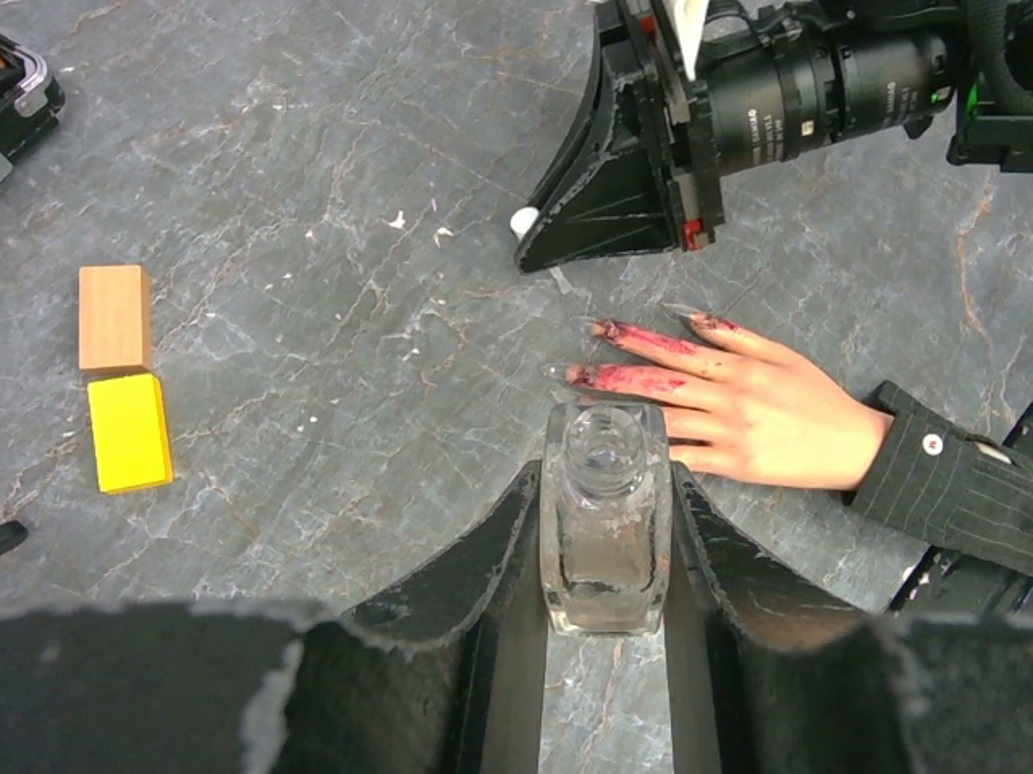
1. To place the yellow block located at [123, 398] at the horizontal centre of the image, should we move it left or right?
right
2. If the wooden block located at [113, 285] had to go to where the yellow block located at [123, 398] is, what would the move be in the camera's left/right, up/down and forward/back directions? (Unit: cm)
right by 1 cm; down by 5 cm; back by 1 cm
